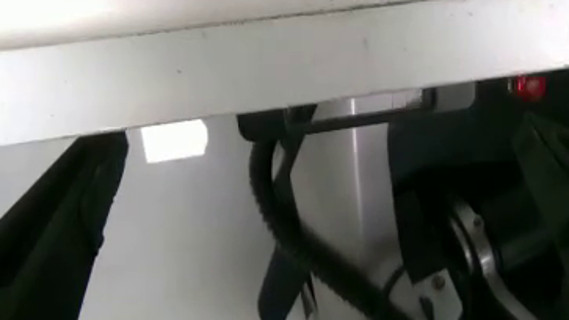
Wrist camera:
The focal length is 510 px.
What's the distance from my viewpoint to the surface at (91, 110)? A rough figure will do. 12 centimeters
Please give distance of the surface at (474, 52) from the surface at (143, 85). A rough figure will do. 9 centimeters
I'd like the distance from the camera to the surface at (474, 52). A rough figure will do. 14 centimeters
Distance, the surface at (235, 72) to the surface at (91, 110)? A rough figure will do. 4 centimeters
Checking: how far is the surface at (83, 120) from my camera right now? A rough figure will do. 12 centimeters
